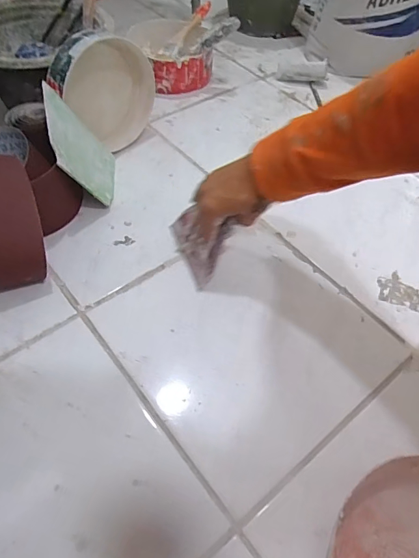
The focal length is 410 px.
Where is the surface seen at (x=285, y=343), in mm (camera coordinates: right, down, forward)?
(95, 80, 510)

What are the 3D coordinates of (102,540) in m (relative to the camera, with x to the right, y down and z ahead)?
(-0.100, 0.243, 0.382)

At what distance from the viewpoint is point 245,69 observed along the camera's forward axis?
915 millimetres

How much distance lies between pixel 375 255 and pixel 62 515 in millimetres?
506

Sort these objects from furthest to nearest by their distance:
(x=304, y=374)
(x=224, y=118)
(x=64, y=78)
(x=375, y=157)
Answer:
(x=224, y=118)
(x=64, y=78)
(x=304, y=374)
(x=375, y=157)

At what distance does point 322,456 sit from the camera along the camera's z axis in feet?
1.426

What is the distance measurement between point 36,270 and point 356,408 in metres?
0.420

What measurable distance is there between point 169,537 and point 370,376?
0.284 m

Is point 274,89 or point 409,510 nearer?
point 409,510

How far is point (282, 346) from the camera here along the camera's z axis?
0.509 metres

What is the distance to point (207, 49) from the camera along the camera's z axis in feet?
2.597

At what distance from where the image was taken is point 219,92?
0.851 metres

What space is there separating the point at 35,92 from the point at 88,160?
0.174 metres

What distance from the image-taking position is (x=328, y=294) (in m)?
0.559

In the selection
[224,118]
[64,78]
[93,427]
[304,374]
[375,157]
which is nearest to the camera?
[375,157]

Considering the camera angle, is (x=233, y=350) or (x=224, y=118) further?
(x=224, y=118)

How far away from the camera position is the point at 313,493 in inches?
16.26

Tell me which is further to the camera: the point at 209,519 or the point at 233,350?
the point at 233,350

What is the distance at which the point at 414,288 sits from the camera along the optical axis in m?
0.568

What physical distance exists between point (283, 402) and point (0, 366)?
331 mm

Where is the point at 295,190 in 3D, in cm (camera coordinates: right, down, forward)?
(9.4, -9.7, 44.9)

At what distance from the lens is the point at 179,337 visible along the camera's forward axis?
0.509 meters
